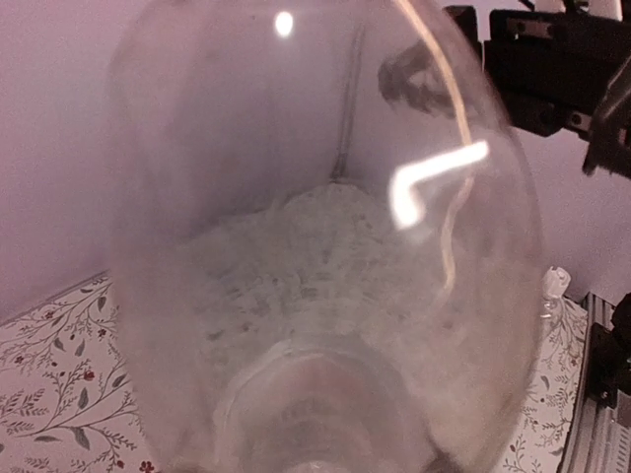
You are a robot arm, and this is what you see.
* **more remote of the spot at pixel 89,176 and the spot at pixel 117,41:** spot at pixel 89,176
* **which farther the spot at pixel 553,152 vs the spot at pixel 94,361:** spot at pixel 553,152
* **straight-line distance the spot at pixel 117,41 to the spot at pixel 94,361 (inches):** 17.6
